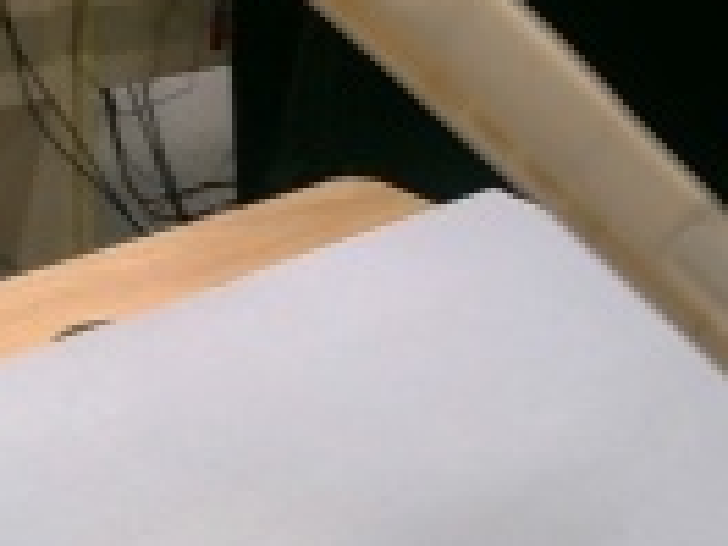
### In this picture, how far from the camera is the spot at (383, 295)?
55 centimetres.

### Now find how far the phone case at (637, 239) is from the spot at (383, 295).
40 centimetres.

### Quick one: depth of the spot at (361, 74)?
159 centimetres.

